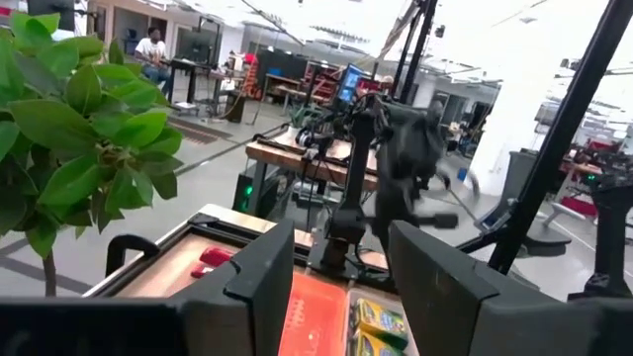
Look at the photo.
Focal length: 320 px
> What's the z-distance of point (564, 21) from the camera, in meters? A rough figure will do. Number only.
4.26
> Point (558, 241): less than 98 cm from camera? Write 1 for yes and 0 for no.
0
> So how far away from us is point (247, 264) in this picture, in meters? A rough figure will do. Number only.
0.07
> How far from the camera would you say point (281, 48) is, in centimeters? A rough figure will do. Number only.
542
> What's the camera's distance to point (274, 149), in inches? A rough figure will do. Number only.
74
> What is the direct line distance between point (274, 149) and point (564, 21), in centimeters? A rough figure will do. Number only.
472
